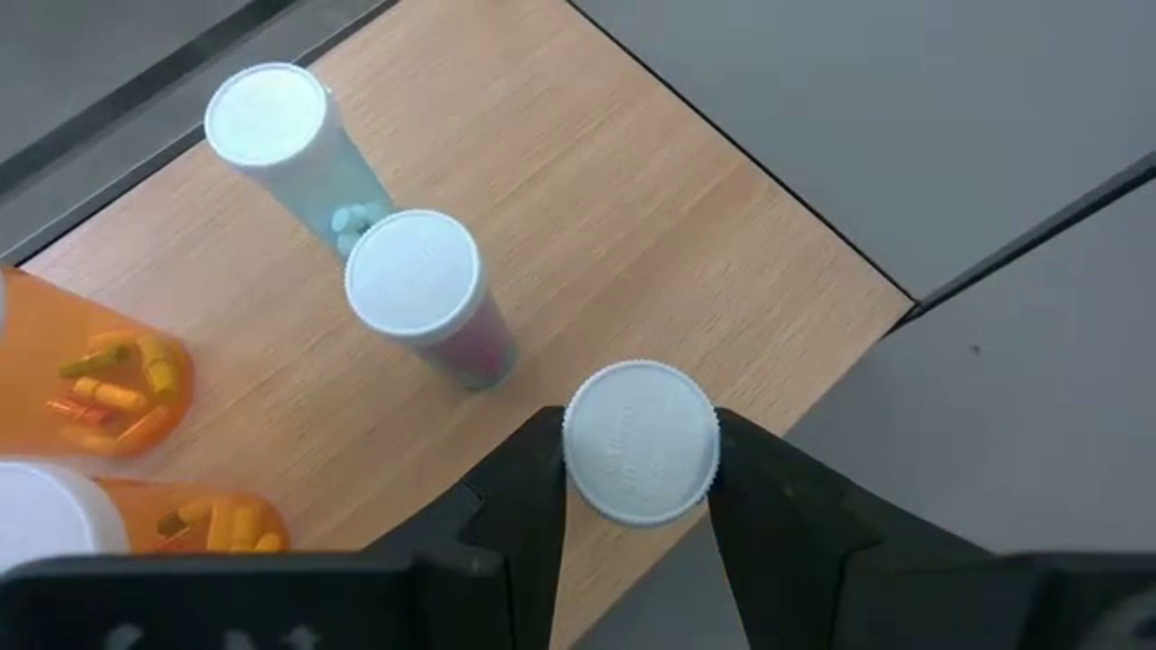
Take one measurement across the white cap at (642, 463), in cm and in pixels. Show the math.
Actual size ~ 2.6 cm
Edges: (642, 362), (642, 524)
Apparent size = 524 - 362 = 162 px
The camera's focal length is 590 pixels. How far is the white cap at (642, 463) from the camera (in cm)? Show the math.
Distance = focal length * actual size / apparent size = 590 * 2.6 / 162 = 9.5 cm
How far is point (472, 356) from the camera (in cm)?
13.4
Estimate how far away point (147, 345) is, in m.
0.158
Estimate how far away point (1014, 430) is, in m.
0.203
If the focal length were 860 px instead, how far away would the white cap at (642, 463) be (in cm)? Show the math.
Distance = focal length * actual size / apparent size = 860 * 2.6 / 162 = 13.8 cm
